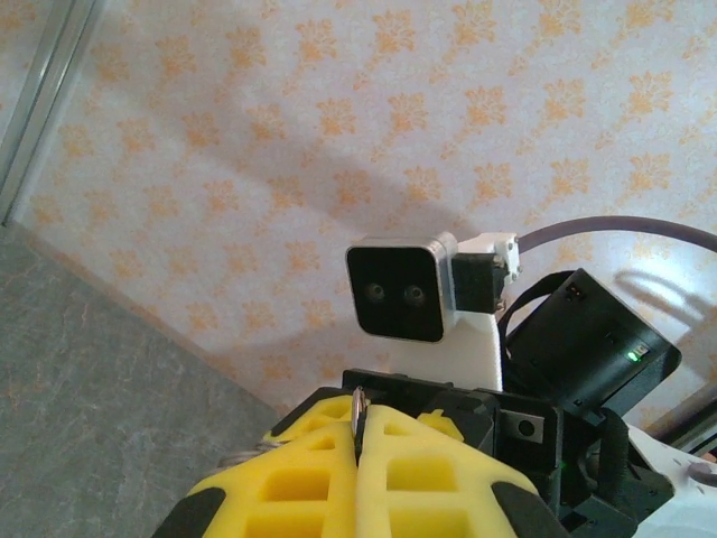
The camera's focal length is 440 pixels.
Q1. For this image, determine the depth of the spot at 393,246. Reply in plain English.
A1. The z-distance from the camera to the spot at 393,246 is 177 millimeters.

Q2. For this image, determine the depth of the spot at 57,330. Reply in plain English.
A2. The z-distance from the camera to the spot at 57,330 is 556 millimeters.

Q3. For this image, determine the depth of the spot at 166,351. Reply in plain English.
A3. The z-distance from the camera to the spot at 166,351 is 642 millimeters.

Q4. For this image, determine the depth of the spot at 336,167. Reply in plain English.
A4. The z-distance from the camera to the spot at 336,167 is 596 millimeters.

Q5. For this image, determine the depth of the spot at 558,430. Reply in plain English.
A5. The z-distance from the camera to the spot at 558,430 is 163 millimeters.

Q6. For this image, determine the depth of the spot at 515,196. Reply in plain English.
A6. The z-distance from the camera to the spot at 515,196 is 580 millimeters.

